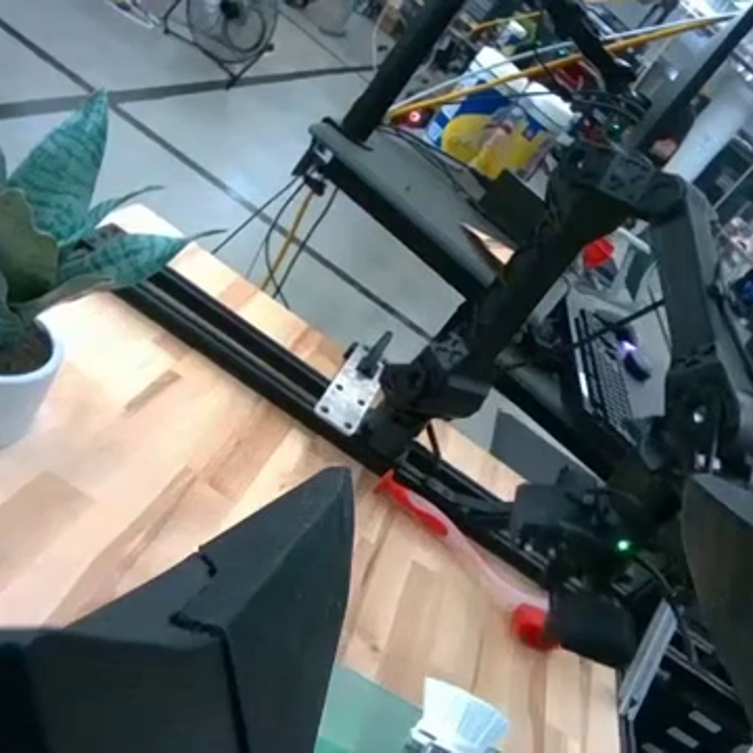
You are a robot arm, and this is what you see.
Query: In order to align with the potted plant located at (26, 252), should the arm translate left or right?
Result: left
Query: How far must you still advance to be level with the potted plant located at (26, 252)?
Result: 12.1 inches
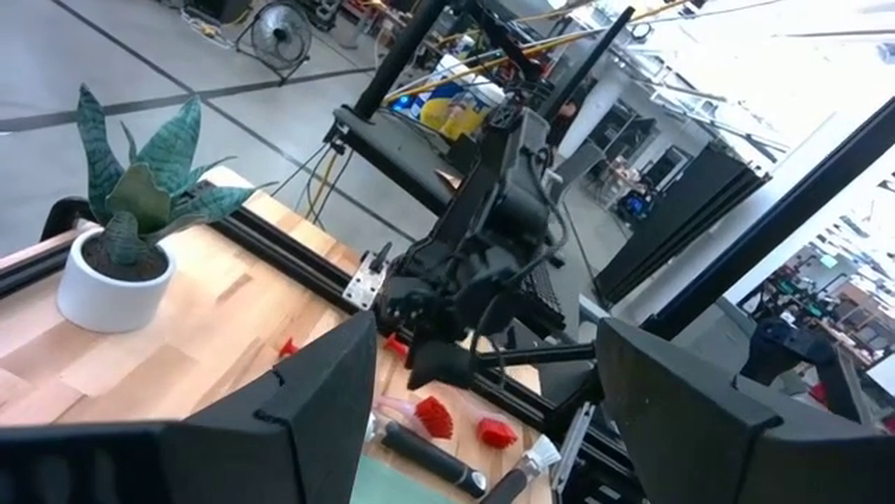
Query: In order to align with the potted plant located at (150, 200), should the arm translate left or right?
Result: left
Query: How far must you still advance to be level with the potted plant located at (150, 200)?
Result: 12.0 inches
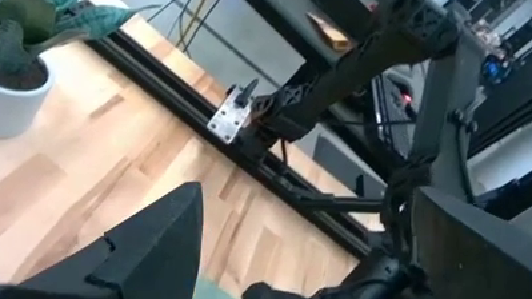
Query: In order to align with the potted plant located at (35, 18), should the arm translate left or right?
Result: left
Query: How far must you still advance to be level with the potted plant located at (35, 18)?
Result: 13.0 inches
